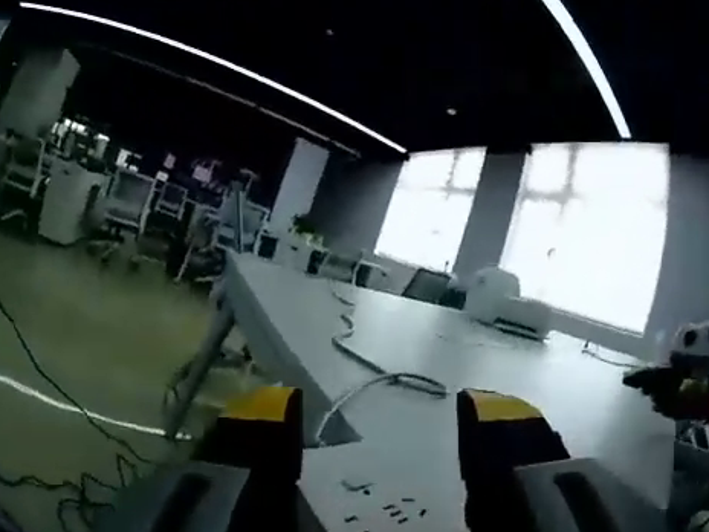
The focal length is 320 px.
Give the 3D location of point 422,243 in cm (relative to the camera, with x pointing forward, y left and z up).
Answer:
(443.9, -95.5, 30.7)

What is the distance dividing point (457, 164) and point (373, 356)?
4274mm

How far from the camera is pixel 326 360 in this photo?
1.308 feet

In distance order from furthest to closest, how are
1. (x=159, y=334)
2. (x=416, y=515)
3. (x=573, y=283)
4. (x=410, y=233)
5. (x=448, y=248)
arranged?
(x=410, y=233), (x=448, y=248), (x=573, y=283), (x=159, y=334), (x=416, y=515)

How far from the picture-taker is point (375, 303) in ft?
3.38

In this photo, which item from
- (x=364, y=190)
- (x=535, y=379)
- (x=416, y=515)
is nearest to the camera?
(x=416, y=515)

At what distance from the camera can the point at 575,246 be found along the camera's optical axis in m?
2.57

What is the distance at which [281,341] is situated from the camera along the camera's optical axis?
42.1 cm

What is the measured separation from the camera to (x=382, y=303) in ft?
3.57

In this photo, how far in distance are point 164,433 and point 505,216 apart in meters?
3.60

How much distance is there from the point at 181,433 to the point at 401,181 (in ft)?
15.91

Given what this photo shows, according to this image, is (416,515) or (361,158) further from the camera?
(361,158)

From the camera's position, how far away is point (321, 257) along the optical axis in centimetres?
369.0

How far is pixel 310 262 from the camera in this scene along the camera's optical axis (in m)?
3.66

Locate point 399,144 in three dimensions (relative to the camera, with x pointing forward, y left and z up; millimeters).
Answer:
(4785, -701, 1914)

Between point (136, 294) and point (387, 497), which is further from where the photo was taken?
point (136, 294)

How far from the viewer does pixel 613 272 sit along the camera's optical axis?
219.0cm

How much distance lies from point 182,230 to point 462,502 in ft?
17.53

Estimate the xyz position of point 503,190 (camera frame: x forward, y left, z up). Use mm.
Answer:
(3392, -1738, 869)

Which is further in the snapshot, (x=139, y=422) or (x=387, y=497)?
(x=139, y=422)

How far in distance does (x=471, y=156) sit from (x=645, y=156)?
2392mm

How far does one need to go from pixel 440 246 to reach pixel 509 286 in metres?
2.60

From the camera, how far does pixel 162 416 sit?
41.27 inches
